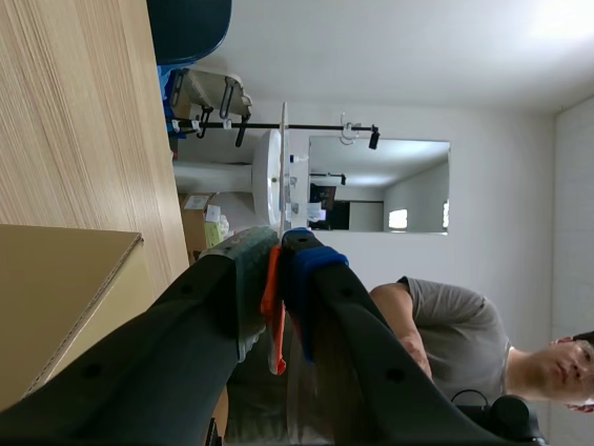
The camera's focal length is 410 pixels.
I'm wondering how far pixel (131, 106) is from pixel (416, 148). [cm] ~230.1cm
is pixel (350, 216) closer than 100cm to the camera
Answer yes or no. no
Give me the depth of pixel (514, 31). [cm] ~160.0cm
